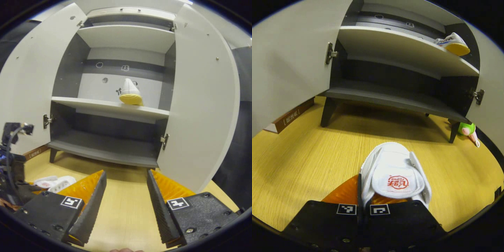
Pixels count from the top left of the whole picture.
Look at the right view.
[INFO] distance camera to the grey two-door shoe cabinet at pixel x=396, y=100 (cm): 27.0
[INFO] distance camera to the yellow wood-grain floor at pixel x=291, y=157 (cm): 18.2
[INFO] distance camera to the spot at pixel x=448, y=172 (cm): 23.1
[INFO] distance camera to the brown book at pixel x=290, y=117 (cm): 26.8
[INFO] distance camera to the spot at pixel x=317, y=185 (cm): 15.0
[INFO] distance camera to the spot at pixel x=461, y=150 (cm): 33.7
